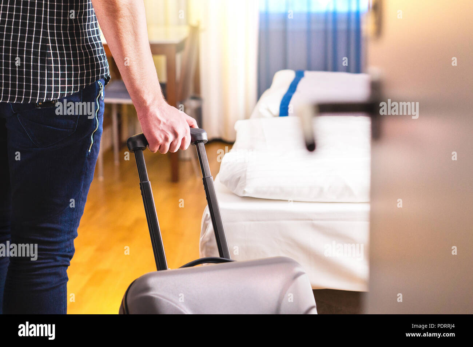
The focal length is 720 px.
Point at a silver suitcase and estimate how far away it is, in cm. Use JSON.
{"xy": [217, 277], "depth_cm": 155.7}
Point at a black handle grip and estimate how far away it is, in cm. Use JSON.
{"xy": [143, 142], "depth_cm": 185.1}
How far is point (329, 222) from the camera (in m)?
2.427
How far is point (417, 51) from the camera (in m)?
1.599
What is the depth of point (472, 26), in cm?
152.6
